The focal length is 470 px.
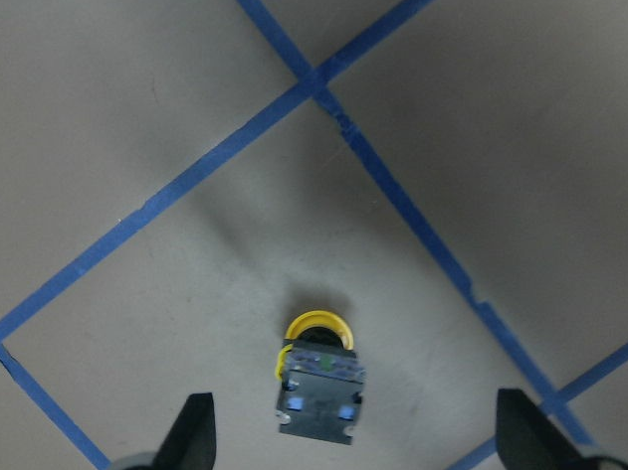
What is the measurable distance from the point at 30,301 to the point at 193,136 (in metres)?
0.139

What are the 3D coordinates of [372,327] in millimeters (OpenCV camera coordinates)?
(35, 54, 274)

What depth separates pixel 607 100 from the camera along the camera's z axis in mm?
247

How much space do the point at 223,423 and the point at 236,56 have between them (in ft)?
0.710

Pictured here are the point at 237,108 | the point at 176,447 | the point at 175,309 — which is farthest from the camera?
the point at 175,309

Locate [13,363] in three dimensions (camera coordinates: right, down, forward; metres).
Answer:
(-0.182, 0.078, 0.284)

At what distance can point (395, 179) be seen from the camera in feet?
0.844

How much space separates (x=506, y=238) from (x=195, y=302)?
0.598 ft

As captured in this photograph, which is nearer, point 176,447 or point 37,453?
point 176,447

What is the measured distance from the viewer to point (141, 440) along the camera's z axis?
0.955 ft

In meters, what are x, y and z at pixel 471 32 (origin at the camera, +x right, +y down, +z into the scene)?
(0.082, -0.106, 0.242)

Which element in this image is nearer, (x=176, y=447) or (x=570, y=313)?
(x=176, y=447)

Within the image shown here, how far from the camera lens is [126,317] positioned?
0.276m

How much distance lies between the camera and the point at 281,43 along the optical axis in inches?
9.64

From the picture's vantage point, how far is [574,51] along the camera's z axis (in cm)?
24.3

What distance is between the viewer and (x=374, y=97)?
0.817ft

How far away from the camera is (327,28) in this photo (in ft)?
0.798

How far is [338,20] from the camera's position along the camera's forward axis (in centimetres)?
24.2

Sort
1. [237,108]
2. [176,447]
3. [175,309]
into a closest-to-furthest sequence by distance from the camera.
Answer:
1. [176,447]
2. [237,108]
3. [175,309]

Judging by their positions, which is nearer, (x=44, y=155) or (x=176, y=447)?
(x=176, y=447)

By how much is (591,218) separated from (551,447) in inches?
7.57

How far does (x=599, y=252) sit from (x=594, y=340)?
53 mm

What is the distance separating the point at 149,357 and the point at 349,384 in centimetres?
13.1
